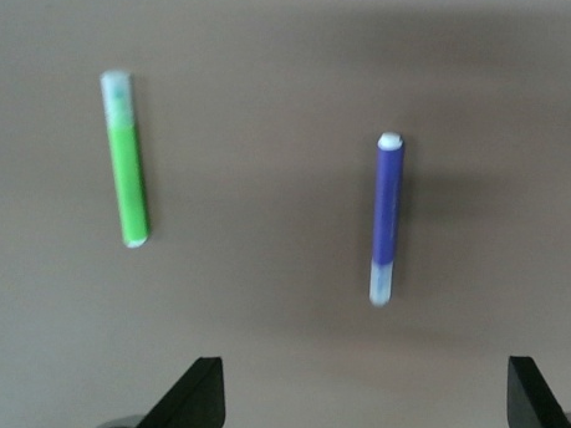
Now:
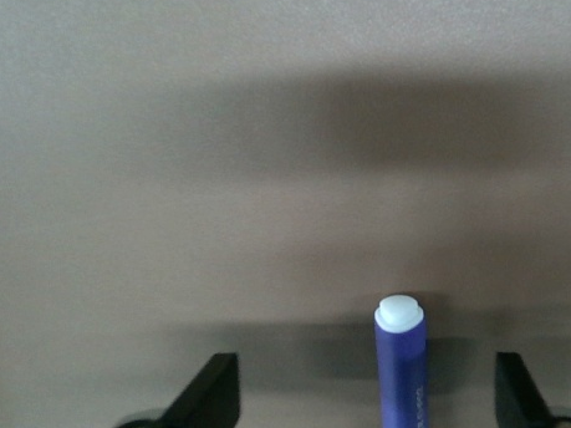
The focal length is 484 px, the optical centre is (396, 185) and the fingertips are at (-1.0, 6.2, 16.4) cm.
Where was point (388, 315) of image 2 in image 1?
[385, 142]
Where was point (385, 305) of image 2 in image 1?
[383, 137]
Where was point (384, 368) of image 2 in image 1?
[379, 173]
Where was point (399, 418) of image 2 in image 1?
[384, 204]
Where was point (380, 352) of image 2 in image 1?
[378, 163]
